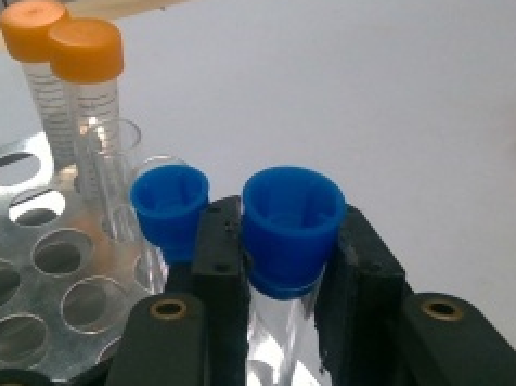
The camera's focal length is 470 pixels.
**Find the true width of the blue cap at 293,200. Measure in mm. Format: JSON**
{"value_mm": 17}

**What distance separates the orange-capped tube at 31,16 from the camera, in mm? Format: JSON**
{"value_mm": 141}

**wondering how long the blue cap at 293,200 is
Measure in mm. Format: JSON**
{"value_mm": 26}

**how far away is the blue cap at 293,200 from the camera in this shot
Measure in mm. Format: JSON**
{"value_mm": 97}

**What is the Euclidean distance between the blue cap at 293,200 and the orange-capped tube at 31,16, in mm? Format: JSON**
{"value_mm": 103}

